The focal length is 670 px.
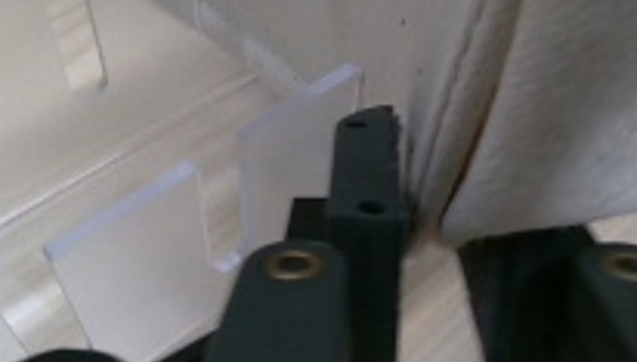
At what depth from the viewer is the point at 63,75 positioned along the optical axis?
172mm

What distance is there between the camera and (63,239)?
4.08 inches

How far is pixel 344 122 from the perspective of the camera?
10.6 centimetres

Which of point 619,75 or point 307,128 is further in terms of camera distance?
point 307,128

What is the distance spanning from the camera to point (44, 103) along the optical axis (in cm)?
17.4

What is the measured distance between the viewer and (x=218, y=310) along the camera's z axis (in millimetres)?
161

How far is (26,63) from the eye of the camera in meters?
0.162

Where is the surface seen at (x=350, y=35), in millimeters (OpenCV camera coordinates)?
(6, -26, 118)

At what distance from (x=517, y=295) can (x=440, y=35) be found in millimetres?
34

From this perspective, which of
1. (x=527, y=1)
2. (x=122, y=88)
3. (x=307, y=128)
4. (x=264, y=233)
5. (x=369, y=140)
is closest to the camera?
(x=527, y=1)

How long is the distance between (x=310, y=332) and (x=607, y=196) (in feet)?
0.140

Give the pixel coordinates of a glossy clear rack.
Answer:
[17,245]

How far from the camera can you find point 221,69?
0.210m

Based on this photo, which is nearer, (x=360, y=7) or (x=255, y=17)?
(x=360, y=7)

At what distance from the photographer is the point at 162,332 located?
148mm

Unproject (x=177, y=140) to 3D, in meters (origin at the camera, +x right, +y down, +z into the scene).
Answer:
(-0.041, -0.012, 0.206)

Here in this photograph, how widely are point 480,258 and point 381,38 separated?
38 mm
